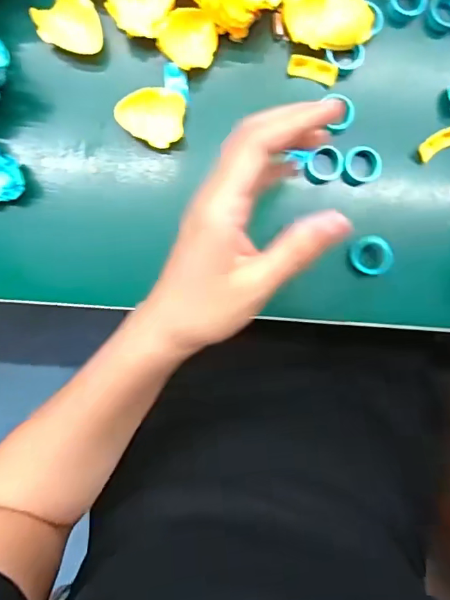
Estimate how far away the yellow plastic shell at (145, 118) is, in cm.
31.1
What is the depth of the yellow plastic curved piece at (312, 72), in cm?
31.9
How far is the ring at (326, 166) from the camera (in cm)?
32.2
